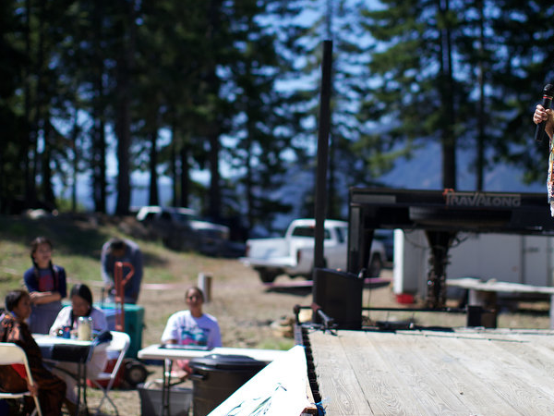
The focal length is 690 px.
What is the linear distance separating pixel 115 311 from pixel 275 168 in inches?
1184

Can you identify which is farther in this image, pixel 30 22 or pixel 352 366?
pixel 30 22

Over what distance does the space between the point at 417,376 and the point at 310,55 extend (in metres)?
37.4

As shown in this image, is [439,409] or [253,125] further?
[253,125]

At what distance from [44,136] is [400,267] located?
26.3 metres

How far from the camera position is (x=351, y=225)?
676 centimetres

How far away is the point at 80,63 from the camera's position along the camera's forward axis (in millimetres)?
29595

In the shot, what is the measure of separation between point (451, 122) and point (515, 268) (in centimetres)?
1236

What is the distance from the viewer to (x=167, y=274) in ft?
67.0

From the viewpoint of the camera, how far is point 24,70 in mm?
32081

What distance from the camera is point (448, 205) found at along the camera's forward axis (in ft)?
21.3

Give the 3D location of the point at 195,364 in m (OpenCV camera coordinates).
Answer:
(-0.66, 1.27, 5.65)

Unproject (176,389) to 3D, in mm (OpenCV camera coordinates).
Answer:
(-950, 1724, 6654)

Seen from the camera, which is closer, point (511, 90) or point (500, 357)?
point (500, 357)

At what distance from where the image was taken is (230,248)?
25047mm

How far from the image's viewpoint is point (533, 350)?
15.6 feet

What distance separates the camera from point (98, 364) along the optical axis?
6870 mm

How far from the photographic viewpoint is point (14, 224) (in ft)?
71.2

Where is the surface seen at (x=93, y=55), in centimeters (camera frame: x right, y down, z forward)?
(-759, -631, 2861)

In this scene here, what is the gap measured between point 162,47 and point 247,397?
1067 inches

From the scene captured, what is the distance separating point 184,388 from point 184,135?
2675 centimetres

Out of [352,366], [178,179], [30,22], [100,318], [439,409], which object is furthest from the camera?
[178,179]

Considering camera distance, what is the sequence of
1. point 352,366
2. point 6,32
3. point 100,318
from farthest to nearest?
point 6,32 → point 100,318 → point 352,366
